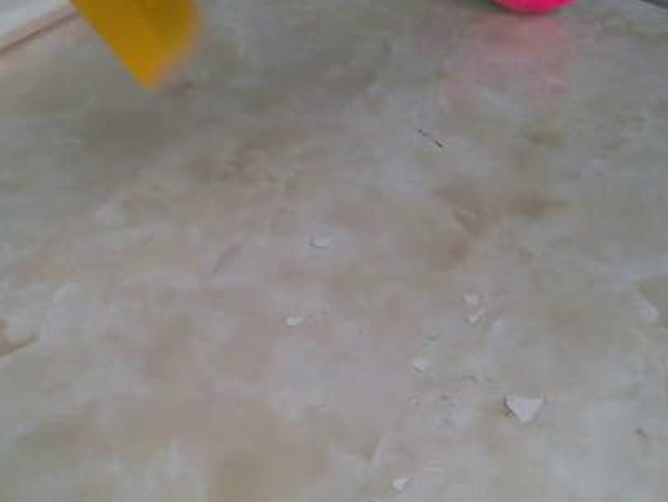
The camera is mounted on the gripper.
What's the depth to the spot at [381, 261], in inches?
Depth: 12.1 in.

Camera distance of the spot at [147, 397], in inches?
Somewhere near 9.2 in.

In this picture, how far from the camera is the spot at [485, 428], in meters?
0.248 m, roughly.

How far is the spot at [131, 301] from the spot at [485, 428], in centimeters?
They're about 15.1 cm apart.

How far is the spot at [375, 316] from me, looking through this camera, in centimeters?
Its depth is about 28.2 cm.

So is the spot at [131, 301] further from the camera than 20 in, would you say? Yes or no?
no

